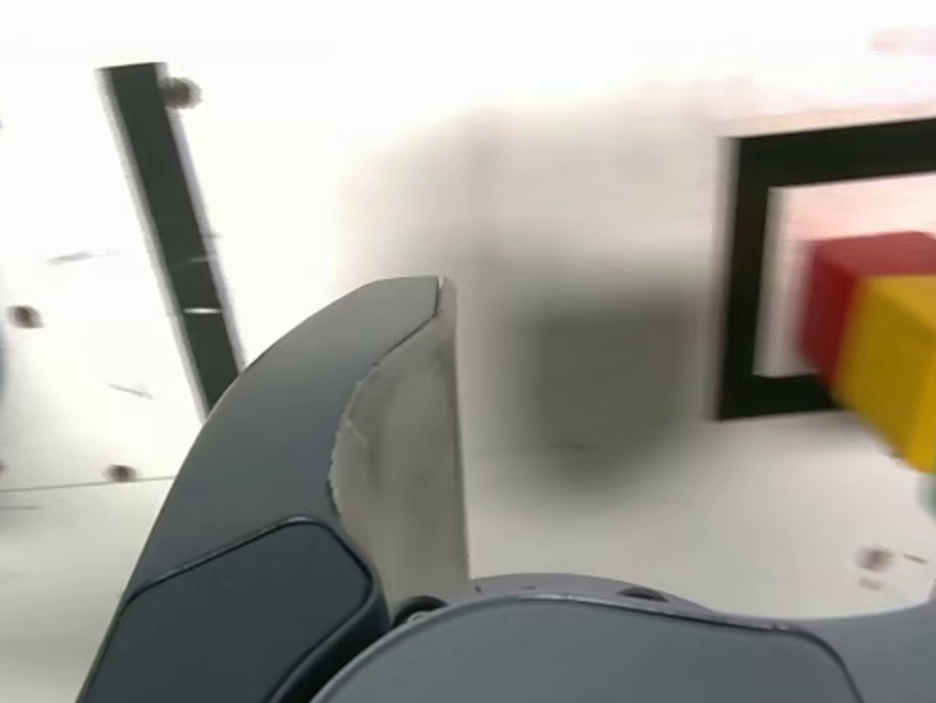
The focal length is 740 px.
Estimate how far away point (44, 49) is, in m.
0.218
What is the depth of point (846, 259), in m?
0.230
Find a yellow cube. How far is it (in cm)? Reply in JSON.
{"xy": [931, 328], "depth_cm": 18.5}
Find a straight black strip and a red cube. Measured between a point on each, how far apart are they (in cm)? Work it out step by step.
Straight black strip: at (170, 200), depth ≈ 23.9 cm
Red cube: at (848, 259), depth ≈ 23.0 cm
Difference in the image plane ≈ 21.7 cm
Depth difference = 23.9 − 23.0 = 0.9 cm
Straight-line distance = √(difference in the image plane² + depth difference²) = √(21.7² + 0.9²) = 21.7 cm
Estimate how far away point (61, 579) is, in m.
0.311
